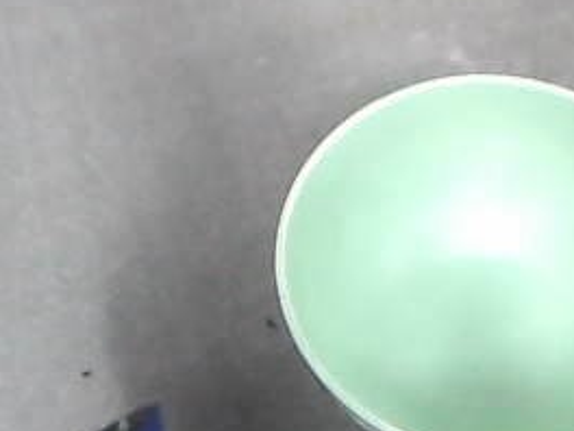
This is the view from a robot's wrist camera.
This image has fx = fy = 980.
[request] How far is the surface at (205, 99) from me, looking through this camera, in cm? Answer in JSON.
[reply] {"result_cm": 47.6}
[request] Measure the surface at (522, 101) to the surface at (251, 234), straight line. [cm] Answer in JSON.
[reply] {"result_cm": 13.3}
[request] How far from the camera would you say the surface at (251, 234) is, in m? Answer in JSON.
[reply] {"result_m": 0.437}
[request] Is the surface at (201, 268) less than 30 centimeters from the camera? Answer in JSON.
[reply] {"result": false}
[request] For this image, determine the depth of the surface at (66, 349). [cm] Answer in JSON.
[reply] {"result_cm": 41.7}
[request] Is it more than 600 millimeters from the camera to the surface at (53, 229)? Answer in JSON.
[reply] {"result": false}
